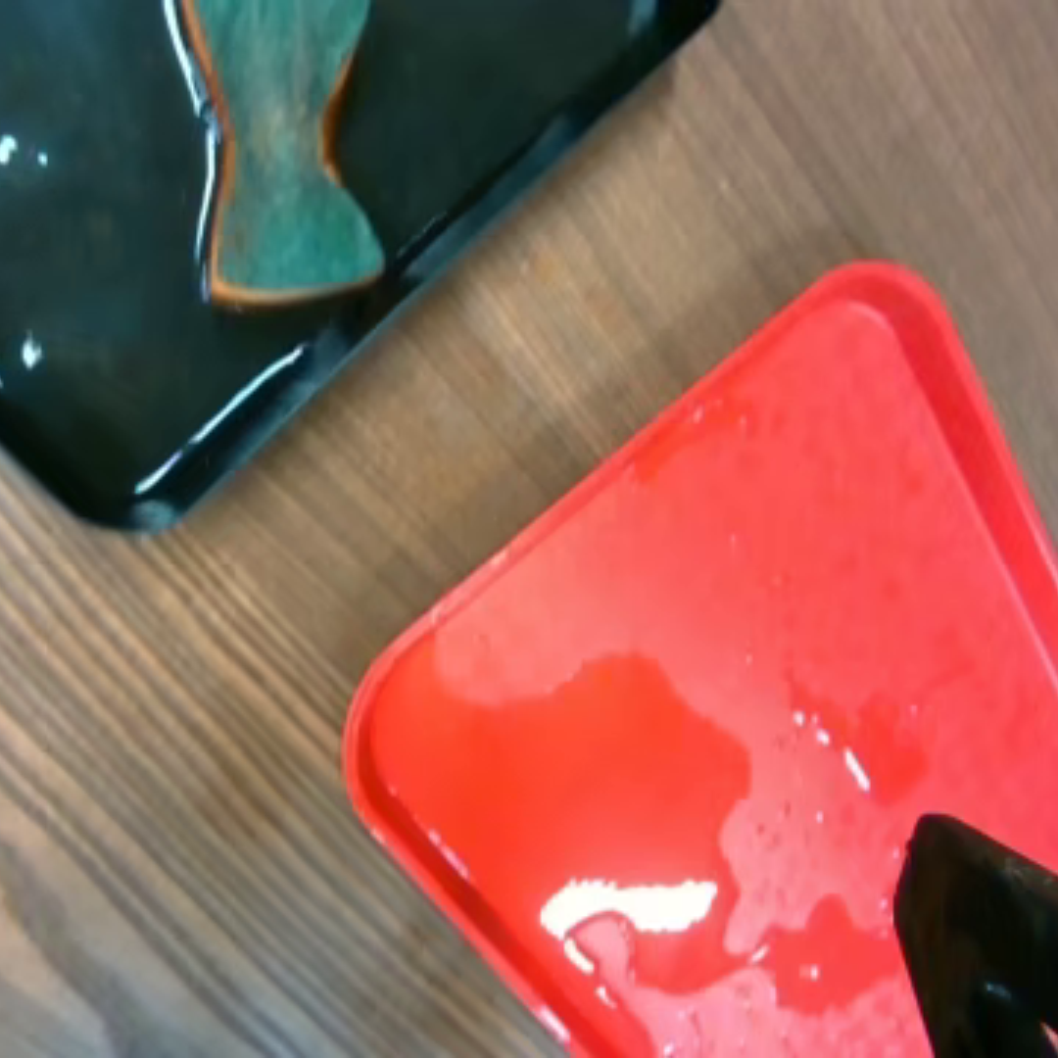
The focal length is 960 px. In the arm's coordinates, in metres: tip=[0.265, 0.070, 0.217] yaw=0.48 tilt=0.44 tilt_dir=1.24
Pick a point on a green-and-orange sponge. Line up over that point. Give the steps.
Green-and-orange sponge: at (280, 177)
Going straight down, the gripper lands at: (194, 526)
Gap right in the picture ≈ 0.024 m
Gap up in the picture ≈ 0.104 m
Picture right, in the arm's axes = (cos(yaw), sin(yaw)) = (cos(0.48), sin(0.48)) = (0.887, 0.462)
Picture up, in the arm's axes = (-sin(yaw), cos(yaw)) = (-0.462, 0.887)
Move = gap right × picture right + gap up × picture up = 0.024 × (0.887, 0.462) + 0.104 × (-0.462, 0.887) = (-0.027, 0.103) m
Target = tip + move = (0.265, 0.070) + (-0.027, 0.103) = (0.238, 0.173) m
Distance to move = √((-0.027)² + 0.103²) = 0.106 m
Lined up before moving (within 0.02 m)? 0.106 ≥ 0.02, so no
